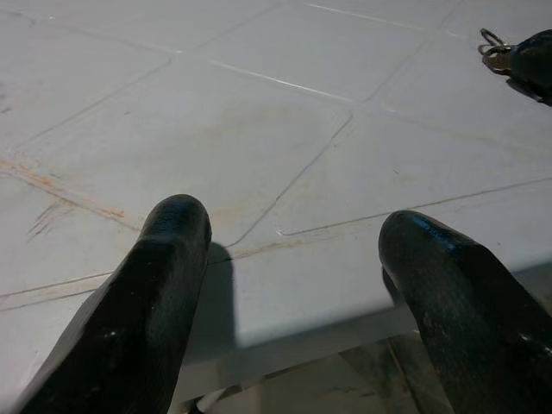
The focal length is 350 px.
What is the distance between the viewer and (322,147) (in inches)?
6.03

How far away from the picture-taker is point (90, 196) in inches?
5.16

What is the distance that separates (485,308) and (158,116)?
153mm

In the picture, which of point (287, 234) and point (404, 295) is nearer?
point (404, 295)

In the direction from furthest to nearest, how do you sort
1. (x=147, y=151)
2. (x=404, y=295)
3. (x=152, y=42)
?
(x=152, y=42)
(x=147, y=151)
(x=404, y=295)

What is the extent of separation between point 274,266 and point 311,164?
0.170ft

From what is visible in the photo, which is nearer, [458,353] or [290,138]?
[458,353]

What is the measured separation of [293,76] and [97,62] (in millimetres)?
112

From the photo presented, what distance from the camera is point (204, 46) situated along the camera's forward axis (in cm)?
21.6

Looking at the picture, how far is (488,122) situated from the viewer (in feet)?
0.554

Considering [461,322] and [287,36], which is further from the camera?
[287,36]

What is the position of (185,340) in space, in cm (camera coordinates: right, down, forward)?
(-2.1, 2.9, 7.9)

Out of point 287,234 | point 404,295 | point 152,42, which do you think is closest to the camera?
point 404,295

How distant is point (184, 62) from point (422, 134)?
5.36 inches

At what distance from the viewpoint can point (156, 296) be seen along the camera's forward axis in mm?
63

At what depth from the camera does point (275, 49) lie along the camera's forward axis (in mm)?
214

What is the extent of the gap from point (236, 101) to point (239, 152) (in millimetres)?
40

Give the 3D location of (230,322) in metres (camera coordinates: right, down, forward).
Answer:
(-0.013, 0.032, 0.101)

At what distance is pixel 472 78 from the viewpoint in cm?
19.6

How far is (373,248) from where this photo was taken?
0.390ft

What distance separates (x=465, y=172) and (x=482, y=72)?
0.311ft

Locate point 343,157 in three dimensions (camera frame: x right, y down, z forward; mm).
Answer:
(28, -22, 150)

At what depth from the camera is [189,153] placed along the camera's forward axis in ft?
0.488
